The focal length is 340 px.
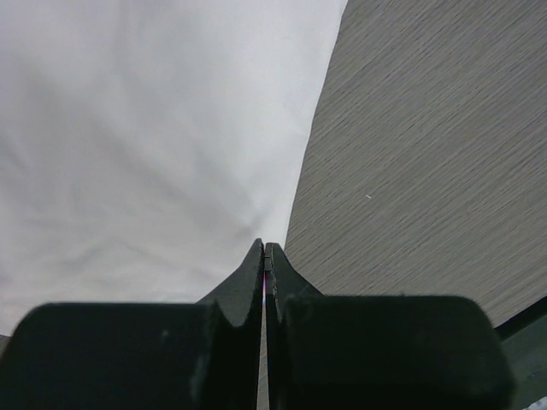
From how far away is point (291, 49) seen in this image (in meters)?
0.153

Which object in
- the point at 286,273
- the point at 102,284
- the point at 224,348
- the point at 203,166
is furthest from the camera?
the point at 102,284

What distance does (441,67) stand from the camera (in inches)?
6.58

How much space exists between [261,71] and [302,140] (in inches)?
1.55

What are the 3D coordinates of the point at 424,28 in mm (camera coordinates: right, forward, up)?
(71, 158, 85)

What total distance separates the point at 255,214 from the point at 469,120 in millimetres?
129

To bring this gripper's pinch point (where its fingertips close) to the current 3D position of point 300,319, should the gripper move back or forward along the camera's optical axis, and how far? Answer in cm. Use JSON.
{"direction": "back", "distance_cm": 11.4}

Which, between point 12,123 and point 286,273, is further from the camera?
point 12,123

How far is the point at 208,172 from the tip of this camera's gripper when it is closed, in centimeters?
5.3

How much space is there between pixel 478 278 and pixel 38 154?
0.280 metres

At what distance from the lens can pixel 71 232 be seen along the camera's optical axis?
17.7 centimetres

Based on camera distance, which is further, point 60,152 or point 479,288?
point 479,288

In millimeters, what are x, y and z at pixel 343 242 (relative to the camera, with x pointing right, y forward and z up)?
(42, 206, -22)

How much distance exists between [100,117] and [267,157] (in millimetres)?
81

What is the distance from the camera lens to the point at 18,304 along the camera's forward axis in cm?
19.2

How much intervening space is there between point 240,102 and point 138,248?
99 millimetres

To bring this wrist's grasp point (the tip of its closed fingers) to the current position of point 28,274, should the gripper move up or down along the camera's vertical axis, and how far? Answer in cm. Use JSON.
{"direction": "down", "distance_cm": 1.9}

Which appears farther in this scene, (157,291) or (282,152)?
(157,291)

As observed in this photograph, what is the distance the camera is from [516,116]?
0.608ft

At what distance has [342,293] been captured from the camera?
22.5 cm

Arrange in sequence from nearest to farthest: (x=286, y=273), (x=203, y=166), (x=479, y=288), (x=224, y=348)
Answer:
(x=224, y=348), (x=286, y=273), (x=203, y=166), (x=479, y=288)

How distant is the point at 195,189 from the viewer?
177 millimetres

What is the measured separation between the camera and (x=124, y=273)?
0.632 feet

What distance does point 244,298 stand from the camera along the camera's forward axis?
8.4 cm

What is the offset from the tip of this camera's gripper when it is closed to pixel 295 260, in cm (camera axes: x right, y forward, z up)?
(1.6, 5.8, -1.5)

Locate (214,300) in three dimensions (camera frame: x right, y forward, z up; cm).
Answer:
(-1.5, 8.3, -2.3)

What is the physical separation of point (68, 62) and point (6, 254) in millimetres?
109
